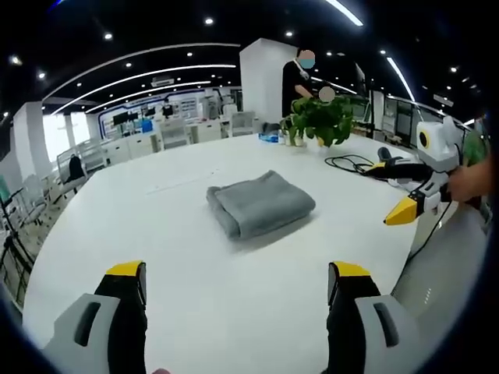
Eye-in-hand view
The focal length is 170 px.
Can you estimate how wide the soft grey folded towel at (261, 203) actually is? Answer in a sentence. From the image, the width of the soft grey folded towel at (261, 203) is estimated at 21 cm.
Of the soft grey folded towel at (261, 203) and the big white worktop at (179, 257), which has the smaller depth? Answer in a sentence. Of the soft grey folded towel at (261, 203) and the big white worktop at (179, 257), nearest the camera position is the big white worktop.
